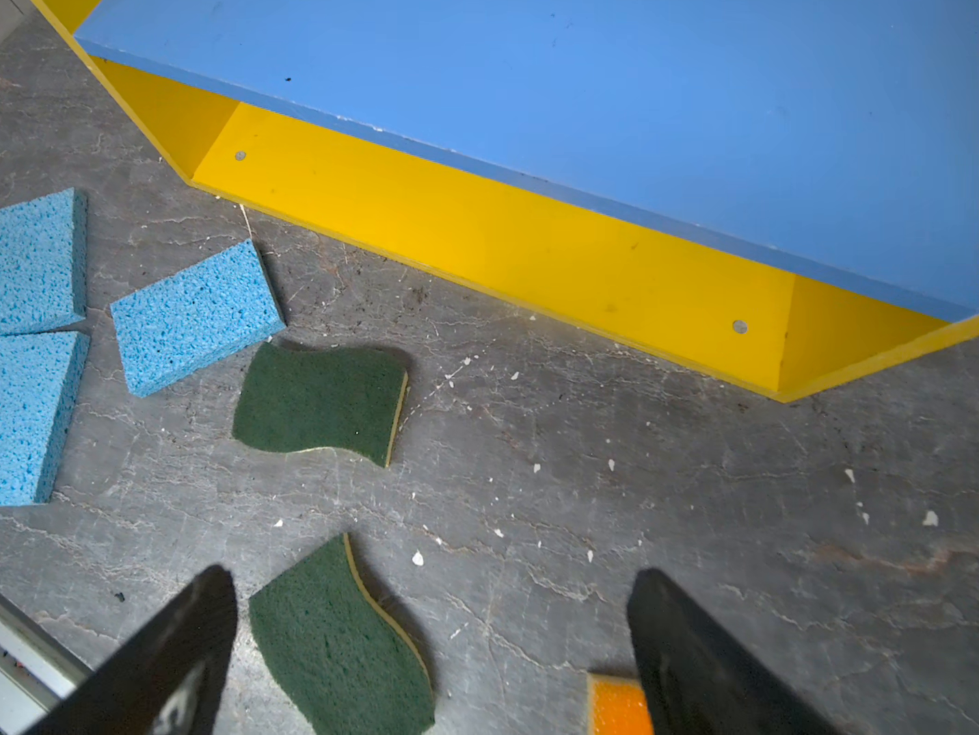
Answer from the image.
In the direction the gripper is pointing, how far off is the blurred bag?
not in frame

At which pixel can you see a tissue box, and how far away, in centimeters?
tissue box not found

